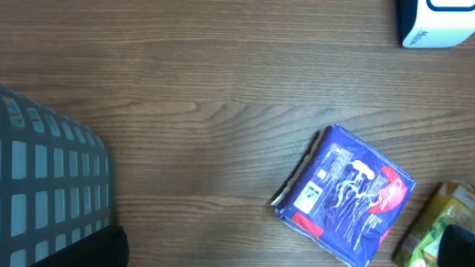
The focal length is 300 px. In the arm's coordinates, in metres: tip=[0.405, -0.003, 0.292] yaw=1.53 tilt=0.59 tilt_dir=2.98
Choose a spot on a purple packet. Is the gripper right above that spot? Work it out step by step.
Purple packet: at (341, 200)
Going straight down, the gripper lands at: (259, 192)
Gap right in the image ≈ 0.091 m
Gap up in the image ≈ -0.006 m
Image right, in the arm's axes = (cos(yaw), sin(yaw)) = (cos(1.53), sin(1.53)) = (0.041, 0.999)
Image up, in the arm's axes = (-sin(yaw), cos(yaw)) = (-0.999, 0.041)
Move = gap right × image right + gap up × image up = 0.091 × (0.041, 0.999) + (-0.006) × (-0.999, 0.041) = (0.010, 0.091) m
Target = tip + move = (0.405, -0.003) + (0.010, 0.091) = (0.415, 0.088) m
Length of the move = √(0.010² + 0.091²) = 0.092 m
Lined up (within 0.02 m)? 0.092 ≥ 0.02, so no
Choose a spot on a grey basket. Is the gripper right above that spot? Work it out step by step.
Grey basket: at (48, 161)
Going straight down, the gripper lands at: (259, 192)
Gap right in the image ≈ -0.168 m
Gap up in the image ≈ 0.030 m
Image right, in the arm's axes = (cos(yaw), sin(yaw)) = (cos(1.53), sin(1.53)) = (0.041, 0.999)
Image up, in the arm's axes = (-sin(yaw), cos(yaw)) = (-0.999, 0.041)
Move = gap right × image right + gap up × image up = -0.168 × (0.041, 0.999) + 0.030 × (-0.999, 0.041) = (-0.037, -0.167) m
Target = tip + move = (0.405, -0.003) + (-0.037, -0.167) = (0.368, -0.170) m
Length of the move = √((-0.037)² + (-0.167)²) = 0.171 m
Lined up (within 0.02 m)? 0.171 ≥ 0.02, so no
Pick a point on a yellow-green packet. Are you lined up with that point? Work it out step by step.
Yellow-green packet: at (460, 207)
Going straight down, the gripper lands at: (259, 192)
Gap right in the image ≈ 0.246 m
Gap up in the image ≈ -0.015 m
Image right, in the arm's axes = (cos(yaw), sin(yaw)) = (cos(1.53), sin(1.53)) = (0.041, 0.999)
Image up, in the arm's axes = (-sin(yaw), cos(yaw)) = (-0.999, 0.041)
Move = gap right × image right + gap up × image up = 0.246 × (0.041, 0.999) + (-0.015) × (-0.999, 0.041) = (0.025, 0.245) m
Target = tip + move = (0.405, -0.003) + (0.025, 0.245) = (0.430, 0.242) m
Length of the move = √(0.025² + 0.245²) = 0.246 m
Lined up (within 0.02 m)? 0.246 ≥ 0.02, so no
